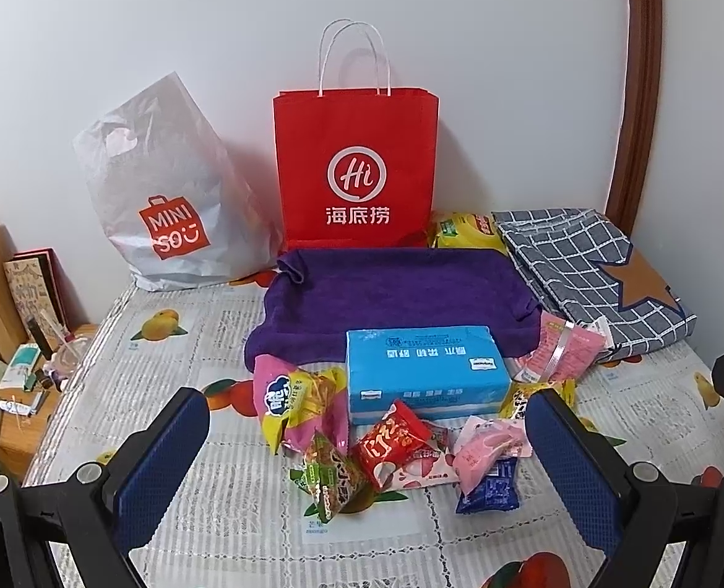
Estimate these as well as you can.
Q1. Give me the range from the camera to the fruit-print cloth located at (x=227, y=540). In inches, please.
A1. 9.9

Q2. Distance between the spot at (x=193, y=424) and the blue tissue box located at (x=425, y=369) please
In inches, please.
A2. 10.8

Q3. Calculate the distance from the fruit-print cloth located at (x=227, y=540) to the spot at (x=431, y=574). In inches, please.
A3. 6.5

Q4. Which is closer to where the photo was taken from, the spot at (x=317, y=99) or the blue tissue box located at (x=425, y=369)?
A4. blue tissue box located at (x=425, y=369)

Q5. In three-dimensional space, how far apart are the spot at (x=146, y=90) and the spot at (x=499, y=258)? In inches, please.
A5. 21.7

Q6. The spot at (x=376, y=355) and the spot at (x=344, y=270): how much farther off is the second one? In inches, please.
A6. 8.8

